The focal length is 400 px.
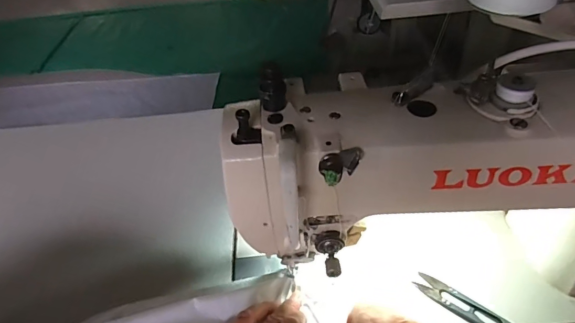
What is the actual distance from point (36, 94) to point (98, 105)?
283 millimetres

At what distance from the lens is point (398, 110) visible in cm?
29.2

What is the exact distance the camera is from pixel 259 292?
1.387 ft

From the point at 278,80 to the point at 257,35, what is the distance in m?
2.251

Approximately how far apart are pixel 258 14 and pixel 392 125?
8.406 feet

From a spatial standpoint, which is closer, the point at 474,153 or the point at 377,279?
the point at 474,153

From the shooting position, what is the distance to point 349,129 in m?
0.283

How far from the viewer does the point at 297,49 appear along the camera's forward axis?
2.302 metres

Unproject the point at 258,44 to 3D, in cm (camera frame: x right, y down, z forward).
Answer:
(-16.5, -68.6, 236.2)

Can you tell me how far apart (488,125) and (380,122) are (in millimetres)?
75

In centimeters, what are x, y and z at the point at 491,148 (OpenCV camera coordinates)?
(14.2, -0.9, 27.2)

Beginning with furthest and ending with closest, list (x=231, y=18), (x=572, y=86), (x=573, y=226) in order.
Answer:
(x=231, y=18)
(x=573, y=226)
(x=572, y=86)

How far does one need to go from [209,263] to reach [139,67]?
2323 millimetres

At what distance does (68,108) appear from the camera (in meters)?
2.232

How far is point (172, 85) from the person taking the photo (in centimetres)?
230.2

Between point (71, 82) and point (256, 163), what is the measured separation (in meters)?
2.247

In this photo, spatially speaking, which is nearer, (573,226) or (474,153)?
(474,153)

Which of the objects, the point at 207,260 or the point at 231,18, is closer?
the point at 207,260

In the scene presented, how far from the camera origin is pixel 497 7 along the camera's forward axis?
2.308ft

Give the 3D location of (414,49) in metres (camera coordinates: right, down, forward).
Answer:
(0.659, -0.579, 2.051)

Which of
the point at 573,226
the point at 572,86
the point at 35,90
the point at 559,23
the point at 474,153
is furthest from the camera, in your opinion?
the point at 35,90

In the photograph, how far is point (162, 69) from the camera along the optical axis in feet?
8.182

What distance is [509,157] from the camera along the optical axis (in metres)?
0.275
